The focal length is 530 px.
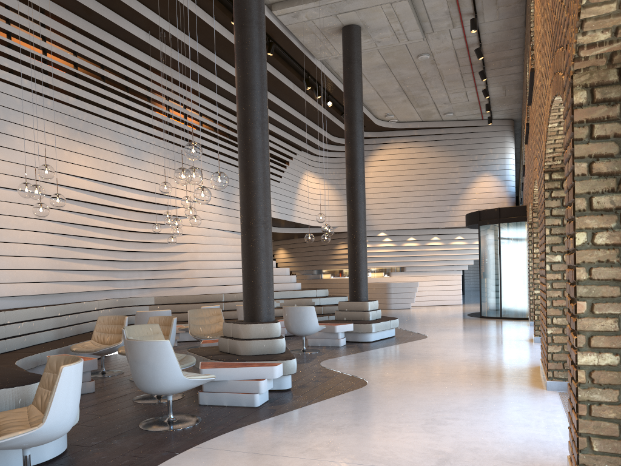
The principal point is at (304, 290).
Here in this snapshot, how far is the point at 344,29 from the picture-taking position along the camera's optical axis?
33.8ft

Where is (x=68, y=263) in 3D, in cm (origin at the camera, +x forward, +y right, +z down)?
(838, -369, -44)

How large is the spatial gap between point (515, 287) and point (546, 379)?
321 inches

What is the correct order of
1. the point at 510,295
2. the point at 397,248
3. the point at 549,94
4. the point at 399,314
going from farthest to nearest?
the point at 397,248, the point at 399,314, the point at 510,295, the point at 549,94

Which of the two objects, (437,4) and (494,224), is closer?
(437,4)

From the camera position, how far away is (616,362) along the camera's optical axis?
269cm

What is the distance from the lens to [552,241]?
536 centimetres

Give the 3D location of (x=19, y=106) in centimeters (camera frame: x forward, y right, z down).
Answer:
(731, -390, -252)

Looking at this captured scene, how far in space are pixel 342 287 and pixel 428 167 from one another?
521 cm

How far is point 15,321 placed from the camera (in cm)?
701

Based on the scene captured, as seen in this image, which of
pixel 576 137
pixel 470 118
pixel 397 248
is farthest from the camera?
pixel 397 248

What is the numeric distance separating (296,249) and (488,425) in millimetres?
17371

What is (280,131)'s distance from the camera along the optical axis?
15114 mm

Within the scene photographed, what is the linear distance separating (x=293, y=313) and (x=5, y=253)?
4111mm

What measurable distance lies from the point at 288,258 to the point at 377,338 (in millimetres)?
12360

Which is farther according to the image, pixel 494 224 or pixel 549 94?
pixel 494 224

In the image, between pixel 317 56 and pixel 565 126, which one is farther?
pixel 317 56

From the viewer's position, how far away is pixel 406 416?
4603 millimetres

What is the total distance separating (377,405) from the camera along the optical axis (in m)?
5.01

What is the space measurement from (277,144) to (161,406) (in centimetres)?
1154

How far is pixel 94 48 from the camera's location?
8.76 metres

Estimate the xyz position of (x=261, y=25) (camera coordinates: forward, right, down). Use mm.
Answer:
(6232, -504, -3088)

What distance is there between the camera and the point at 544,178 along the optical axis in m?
5.56
